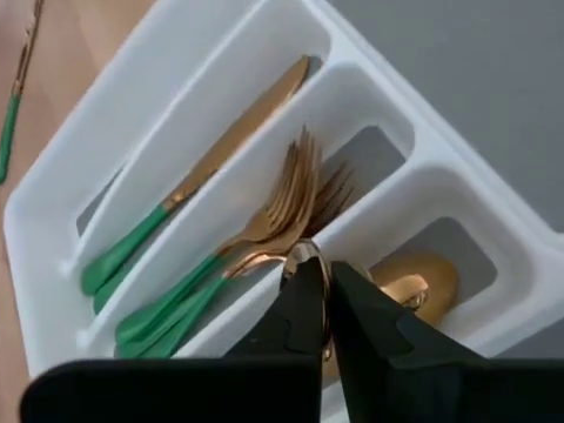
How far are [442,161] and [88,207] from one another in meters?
0.276

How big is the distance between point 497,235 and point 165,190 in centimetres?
20.1

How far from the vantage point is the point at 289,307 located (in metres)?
0.077

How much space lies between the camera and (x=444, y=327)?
0.506 feet

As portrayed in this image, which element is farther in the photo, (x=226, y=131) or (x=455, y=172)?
(x=226, y=131)

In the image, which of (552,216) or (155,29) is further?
(155,29)

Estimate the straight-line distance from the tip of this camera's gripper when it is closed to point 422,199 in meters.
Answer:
0.068

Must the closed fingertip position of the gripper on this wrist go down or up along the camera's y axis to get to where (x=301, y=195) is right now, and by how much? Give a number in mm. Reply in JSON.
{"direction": "up", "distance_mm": 27}

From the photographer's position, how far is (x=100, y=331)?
256mm

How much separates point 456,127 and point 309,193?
0.074 metres

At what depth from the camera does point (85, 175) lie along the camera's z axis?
0.960ft

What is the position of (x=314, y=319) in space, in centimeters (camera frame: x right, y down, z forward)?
(0.6, 2.0, 7.2)

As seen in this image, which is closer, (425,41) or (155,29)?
(425,41)

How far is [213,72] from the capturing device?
0.690 ft

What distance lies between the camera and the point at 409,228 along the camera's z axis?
168 millimetres

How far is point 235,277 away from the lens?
214 mm

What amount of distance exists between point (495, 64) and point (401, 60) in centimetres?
4.3

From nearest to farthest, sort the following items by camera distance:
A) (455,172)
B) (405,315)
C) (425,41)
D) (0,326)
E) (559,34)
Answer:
(405,315) → (455,172) → (559,34) → (425,41) → (0,326)

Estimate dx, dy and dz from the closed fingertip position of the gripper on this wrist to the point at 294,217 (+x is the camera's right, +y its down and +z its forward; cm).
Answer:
(-0.5, -1.6, 8.6)

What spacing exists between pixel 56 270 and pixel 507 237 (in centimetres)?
29.5

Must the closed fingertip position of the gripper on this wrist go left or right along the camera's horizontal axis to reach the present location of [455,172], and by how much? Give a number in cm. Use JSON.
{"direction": "right", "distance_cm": 4.9}

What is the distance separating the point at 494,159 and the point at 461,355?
0.417 feet

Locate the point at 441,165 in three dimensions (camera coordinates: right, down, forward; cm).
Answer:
(5.6, -1.6, 13.5)

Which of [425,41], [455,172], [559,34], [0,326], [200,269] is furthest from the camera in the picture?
[0,326]

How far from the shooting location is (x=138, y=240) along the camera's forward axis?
0.871ft

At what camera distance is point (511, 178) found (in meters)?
0.156

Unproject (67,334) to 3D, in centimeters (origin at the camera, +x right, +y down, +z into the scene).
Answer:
(-14.7, 8.4, 26.1)
